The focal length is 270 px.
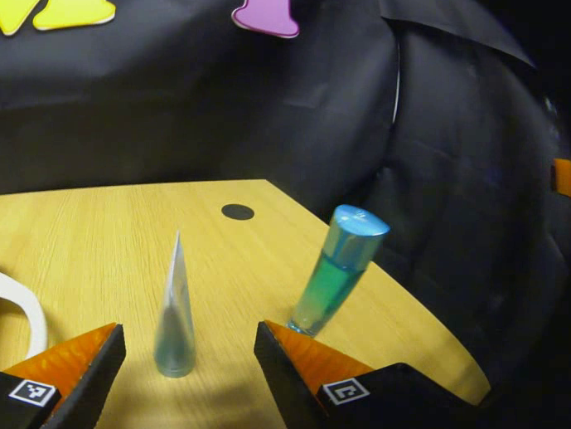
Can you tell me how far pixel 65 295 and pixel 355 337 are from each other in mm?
288

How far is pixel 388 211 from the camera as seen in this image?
69.0 cm

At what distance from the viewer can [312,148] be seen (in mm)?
611

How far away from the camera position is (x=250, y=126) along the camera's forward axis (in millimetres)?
498

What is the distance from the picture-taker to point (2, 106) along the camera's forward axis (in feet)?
0.640

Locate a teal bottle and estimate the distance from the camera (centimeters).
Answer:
[336, 269], 17.0 centimeters

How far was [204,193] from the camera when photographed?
452mm

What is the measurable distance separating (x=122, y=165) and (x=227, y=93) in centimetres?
24.9

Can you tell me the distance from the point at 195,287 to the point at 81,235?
174 mm

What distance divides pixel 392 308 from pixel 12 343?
391mm

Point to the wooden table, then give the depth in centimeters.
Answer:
(98, 248), 24.8 centimeters

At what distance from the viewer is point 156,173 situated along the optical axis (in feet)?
1.448

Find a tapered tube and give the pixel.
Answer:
(175, 313)

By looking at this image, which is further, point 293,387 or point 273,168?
point 273,168

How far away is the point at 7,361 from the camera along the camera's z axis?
0.269 ft

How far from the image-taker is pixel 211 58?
1.253 feet

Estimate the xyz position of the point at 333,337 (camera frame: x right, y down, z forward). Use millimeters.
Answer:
(55, 129, 226)

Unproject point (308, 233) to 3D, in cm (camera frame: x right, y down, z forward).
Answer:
(3.7, 3.3, 41.1)

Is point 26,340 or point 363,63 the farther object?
point 363,63

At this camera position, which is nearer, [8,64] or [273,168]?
[8,64]
